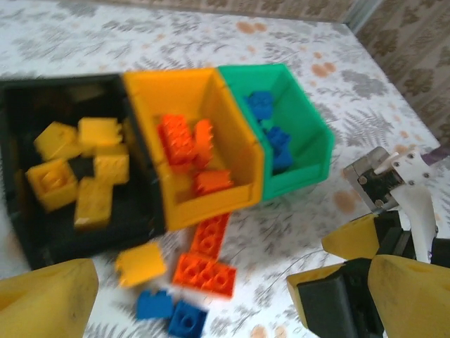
Could the gripper sweep through the whole left half of the photo and hit the part of the green container at pixel (296, 115)?
A) no B) yes
A) no
Someone who gets it wrong says the yellow brick at pixel (94, 201) is on which side of the gripper in the camera view, right or left?
A) left B) right
B) right
